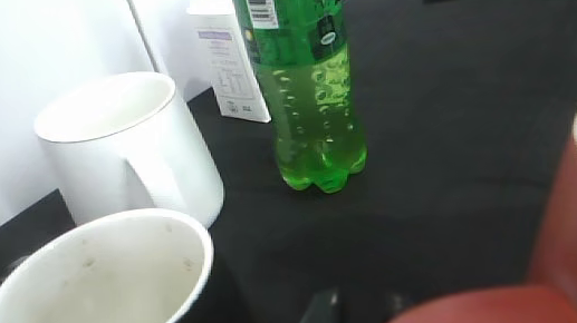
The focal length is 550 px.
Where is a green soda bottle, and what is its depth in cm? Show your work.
Position in the image: (298, 59)
Endpoints: (252, 68), (348, 52)
Size in pixels = √((348 - 252)² + (68 - 52)²) = 97 px
Physical size ≈ 5.6 cm
Distance from the camera = focal length · physical size / size in pixels = 550 · 5.6 / 97 = 31.8 cm
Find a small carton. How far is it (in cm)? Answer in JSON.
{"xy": [234, 71], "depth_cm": 43.5}
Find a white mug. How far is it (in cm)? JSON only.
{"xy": [127, 148], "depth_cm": 29.0}
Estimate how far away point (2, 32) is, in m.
0.37
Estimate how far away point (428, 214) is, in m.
0.32
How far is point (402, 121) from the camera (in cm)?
41.3
